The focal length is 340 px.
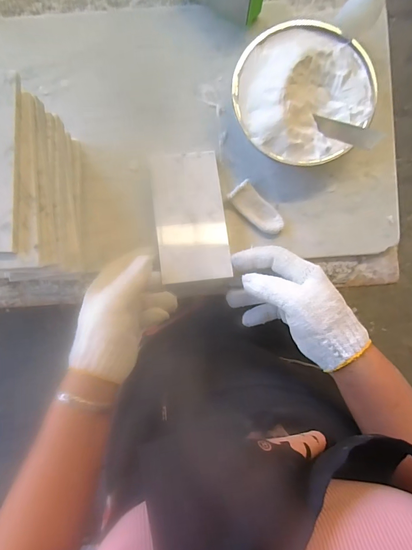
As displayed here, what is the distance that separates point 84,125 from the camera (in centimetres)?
40.4

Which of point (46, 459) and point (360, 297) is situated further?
point (360, 297)

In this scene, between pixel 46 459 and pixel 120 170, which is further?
pixel 120 170

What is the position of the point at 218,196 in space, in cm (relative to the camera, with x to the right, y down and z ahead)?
(1.3, -8.6, 38.3)

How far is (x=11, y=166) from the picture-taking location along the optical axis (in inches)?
11.31

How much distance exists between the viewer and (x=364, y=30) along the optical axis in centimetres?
39.2

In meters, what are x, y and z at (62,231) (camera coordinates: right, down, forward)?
(-0.147, -0.043, 0.341)

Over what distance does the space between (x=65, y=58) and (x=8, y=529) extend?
1.628ft

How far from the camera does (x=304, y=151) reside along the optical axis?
377 mm

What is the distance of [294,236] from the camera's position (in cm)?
41.9

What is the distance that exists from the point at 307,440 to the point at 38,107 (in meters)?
0.365

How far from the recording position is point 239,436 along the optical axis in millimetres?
306

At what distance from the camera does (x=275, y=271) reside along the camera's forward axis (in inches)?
13.71

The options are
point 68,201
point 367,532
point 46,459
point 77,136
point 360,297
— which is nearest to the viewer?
point 367,532

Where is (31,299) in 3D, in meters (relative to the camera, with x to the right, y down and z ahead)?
(-0.219, 0.032, 0.406)

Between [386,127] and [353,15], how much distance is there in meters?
0.123

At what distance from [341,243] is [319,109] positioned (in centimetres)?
15.1

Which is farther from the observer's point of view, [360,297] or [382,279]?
[360,297]

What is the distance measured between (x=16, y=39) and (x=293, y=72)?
0.318m

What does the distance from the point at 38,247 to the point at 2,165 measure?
0.244 feet

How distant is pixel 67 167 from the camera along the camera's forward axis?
0.355 meters

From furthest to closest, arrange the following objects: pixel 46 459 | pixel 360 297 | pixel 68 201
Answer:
pixel 360 297, pixel 68 201, pixel 46 459

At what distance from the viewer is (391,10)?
1378 mm
